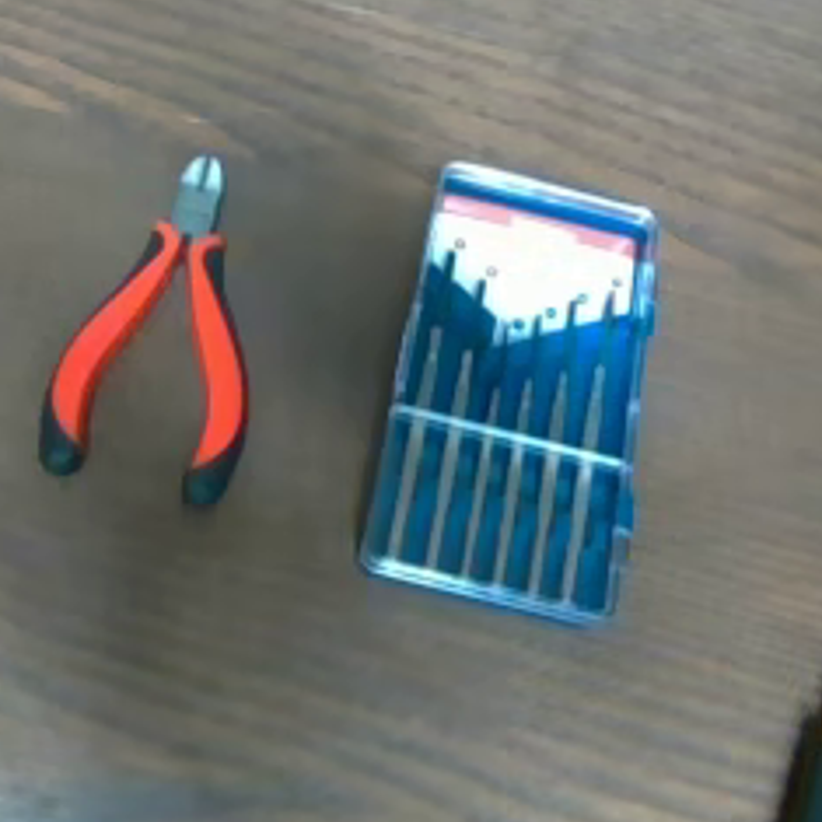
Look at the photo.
### How far is the pliers from where the picture was taken, in inches? Round it.
13

### What's the range from the camera to the bit case, in inches? Round it.
13

### Give me the width of the bit case, please. Give it in inches. Round it.
3

